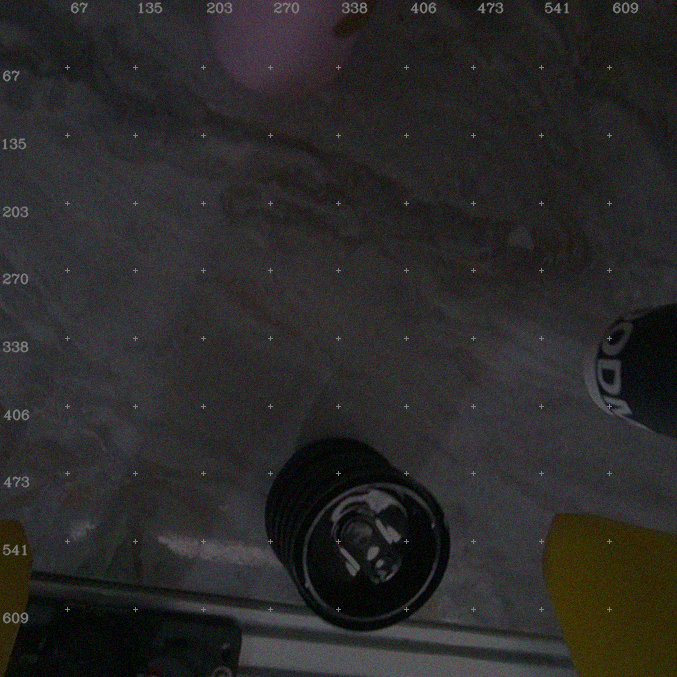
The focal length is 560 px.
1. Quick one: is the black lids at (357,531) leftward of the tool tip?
No.
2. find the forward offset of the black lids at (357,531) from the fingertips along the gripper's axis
Still 16.9 cm.
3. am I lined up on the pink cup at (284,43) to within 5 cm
No.
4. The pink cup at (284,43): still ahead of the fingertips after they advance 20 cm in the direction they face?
Yes.
